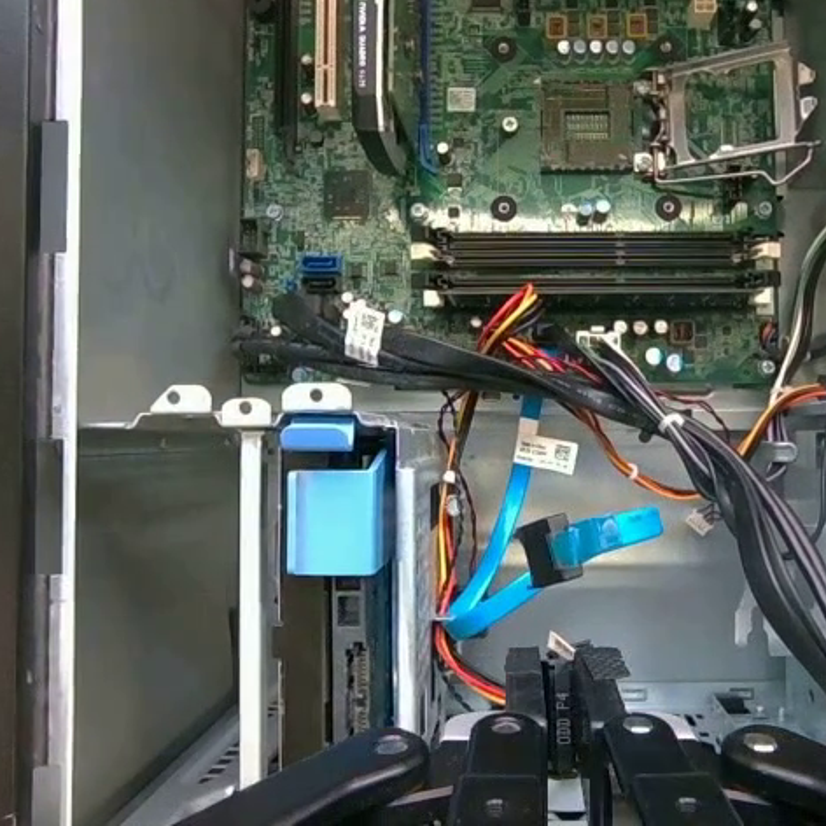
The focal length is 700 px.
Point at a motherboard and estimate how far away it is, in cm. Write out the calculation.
Pixel: (452, 144)
Edge pixels: (245, 186), (776, 186)
Apparent size = 776 - 245 = 531 px
Actual size: about 24.2 cm
Distance = focal length * actual size / apparent size = 700 * 24.2 / 531 = 31.9 cm
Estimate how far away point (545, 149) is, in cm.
31.5
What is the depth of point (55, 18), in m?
0.165
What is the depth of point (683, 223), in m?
0.315
